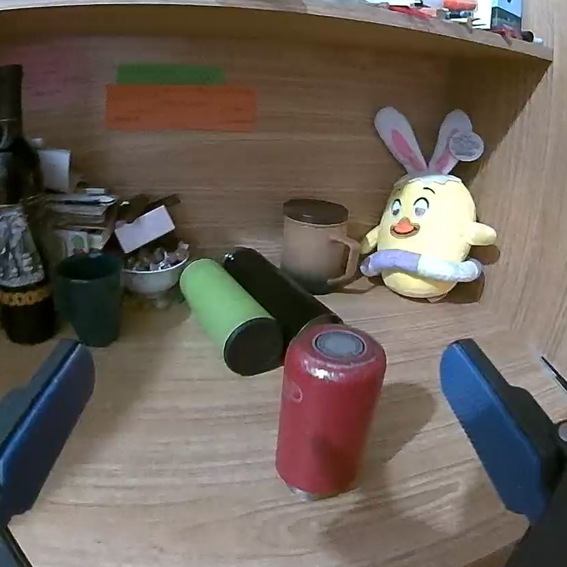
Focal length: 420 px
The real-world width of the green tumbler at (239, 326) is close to 6cm.
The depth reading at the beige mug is 55cm.
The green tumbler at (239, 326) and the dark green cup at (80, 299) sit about 16cm from each other.
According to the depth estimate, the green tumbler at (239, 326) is 38cm from the camera.
